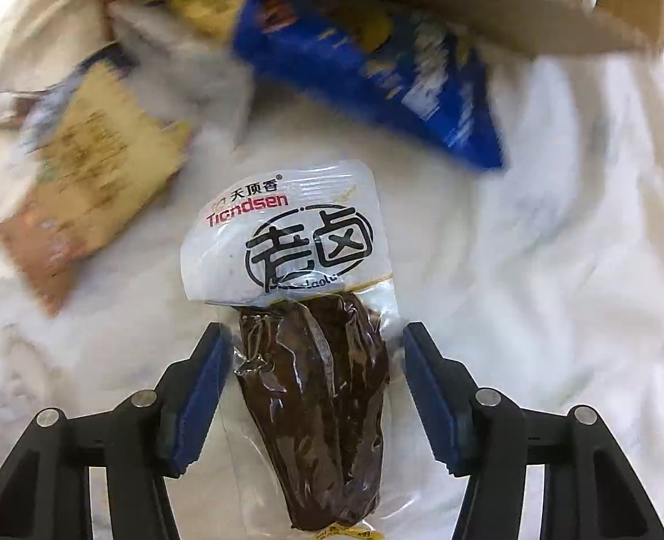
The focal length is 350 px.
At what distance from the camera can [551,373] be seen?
0.117 meters

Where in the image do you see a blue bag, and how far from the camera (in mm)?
(387, 89), 84 mm

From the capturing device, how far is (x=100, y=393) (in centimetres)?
13.4

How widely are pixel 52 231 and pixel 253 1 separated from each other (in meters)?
0.128

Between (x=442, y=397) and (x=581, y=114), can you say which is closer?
(x=442, y=397)

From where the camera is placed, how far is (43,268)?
0.124m

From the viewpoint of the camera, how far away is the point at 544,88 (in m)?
0.115

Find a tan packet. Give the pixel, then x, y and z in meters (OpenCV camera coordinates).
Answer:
[97, 186], at (-0.096, -0.032, 0.118)

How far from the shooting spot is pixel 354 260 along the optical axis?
0.383 feet

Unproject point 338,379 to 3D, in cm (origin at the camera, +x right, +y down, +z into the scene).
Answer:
(0.2, 3.5, 10.8)

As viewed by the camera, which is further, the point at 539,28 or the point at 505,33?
the point at 505,33

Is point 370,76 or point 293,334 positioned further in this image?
point 293,334

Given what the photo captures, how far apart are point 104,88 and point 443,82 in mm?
128

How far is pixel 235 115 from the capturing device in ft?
0.394

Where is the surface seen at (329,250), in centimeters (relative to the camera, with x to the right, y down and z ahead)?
(-0.1, -0.6, 11.4)

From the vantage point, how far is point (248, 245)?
105 millimetres

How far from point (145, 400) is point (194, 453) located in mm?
18

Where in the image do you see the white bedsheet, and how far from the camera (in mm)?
[615,260], 111 mm

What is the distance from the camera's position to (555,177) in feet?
0.378

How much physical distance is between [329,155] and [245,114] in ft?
0.120
